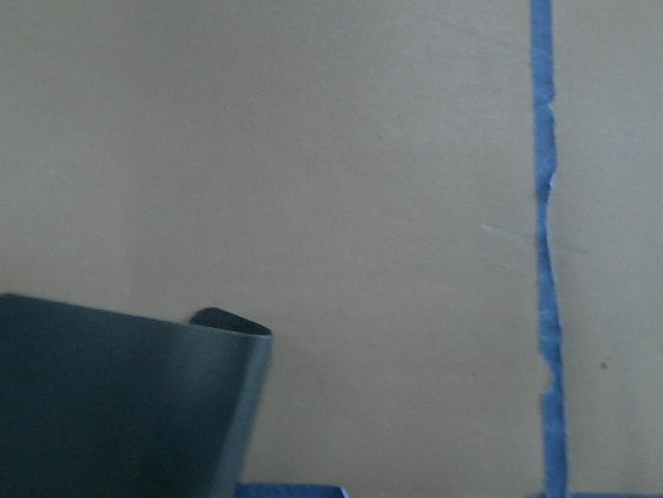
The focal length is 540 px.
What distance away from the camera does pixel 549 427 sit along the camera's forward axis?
0.757 feet

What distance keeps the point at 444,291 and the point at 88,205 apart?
175mm

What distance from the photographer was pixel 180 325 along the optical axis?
25.1cm

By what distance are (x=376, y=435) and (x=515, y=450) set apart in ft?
0.196

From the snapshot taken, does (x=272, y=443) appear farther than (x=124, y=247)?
No

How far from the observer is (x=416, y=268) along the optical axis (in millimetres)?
246

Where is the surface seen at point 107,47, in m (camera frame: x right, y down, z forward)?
(-0.115, -0.103, 0.278)

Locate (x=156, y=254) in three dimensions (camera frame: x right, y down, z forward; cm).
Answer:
(-8.3, 0.3, 25.9)

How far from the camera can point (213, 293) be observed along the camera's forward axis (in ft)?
0.831

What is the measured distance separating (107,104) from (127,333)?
0.115 m

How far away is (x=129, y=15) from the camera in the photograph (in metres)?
0.280

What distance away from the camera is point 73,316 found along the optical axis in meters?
0.257

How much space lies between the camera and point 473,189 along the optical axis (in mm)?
249

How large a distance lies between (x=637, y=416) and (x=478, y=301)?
81 mm

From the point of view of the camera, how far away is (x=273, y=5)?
273mm

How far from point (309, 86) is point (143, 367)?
0.154m

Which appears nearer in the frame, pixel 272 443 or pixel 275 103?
pixel 272 443

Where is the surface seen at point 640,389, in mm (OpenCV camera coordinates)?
(132, 60, 229)

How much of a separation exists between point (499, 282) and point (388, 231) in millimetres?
55

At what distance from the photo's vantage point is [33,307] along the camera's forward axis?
0.852 feet
